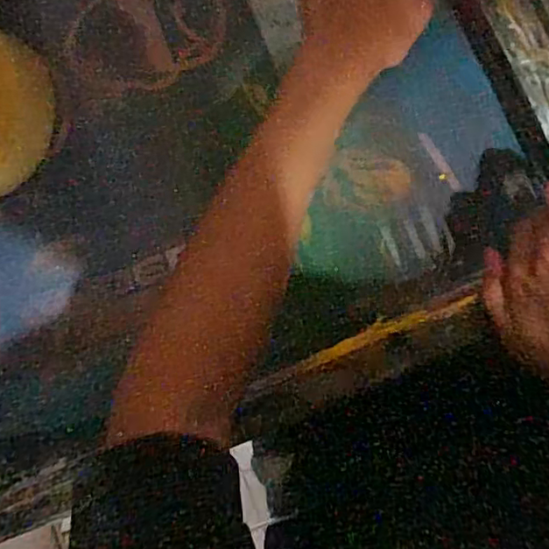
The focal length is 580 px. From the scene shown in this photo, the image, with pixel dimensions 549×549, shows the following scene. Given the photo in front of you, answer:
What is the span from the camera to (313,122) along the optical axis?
0.437 metres

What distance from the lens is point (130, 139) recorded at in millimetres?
461

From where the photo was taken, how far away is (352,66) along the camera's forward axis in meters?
0.423

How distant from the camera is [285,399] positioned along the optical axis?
43.2cm

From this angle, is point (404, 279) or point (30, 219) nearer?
point (404, 279)

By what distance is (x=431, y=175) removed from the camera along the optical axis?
0.427 m

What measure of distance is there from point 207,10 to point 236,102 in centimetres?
7.7

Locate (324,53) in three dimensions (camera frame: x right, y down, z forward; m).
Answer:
(0.039, -0.172, 0.426)

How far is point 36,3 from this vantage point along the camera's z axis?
433 millimetres

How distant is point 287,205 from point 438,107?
136 mm

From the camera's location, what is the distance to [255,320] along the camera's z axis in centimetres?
44.3

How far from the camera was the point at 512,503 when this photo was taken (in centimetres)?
38.8

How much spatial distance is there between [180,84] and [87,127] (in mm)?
85

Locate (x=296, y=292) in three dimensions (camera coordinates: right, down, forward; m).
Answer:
(0.016, 0.011, 0.442)

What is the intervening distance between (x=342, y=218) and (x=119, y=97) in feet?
0.676

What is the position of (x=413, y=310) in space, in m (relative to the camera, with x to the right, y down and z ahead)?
(0.100, 0.023, 0.424)

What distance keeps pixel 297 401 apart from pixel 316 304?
6.9 cm

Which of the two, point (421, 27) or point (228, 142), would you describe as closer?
point (421, 27)

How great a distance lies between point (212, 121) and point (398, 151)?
149 millimetres

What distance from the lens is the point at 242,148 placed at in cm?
44.9

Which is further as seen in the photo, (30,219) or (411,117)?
(30,219)
